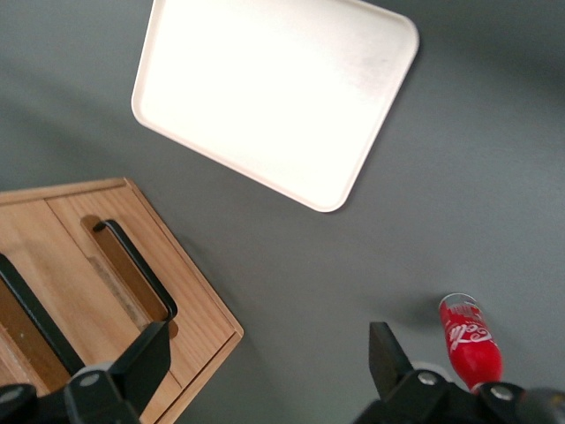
estimated depth of pixel <226, 42>:
49 centimetres.
extra depth of pixel <122, 23> over pixel <164, 394>:
12 centimetres.
pixel <413, 215> distance from viewpoint:
46 centimetres.
lens-to-pixel <347, 130> distance:
46 centimetres.
pixel <56, 404>–pixel <226, 42> distance:
49 centimetres.
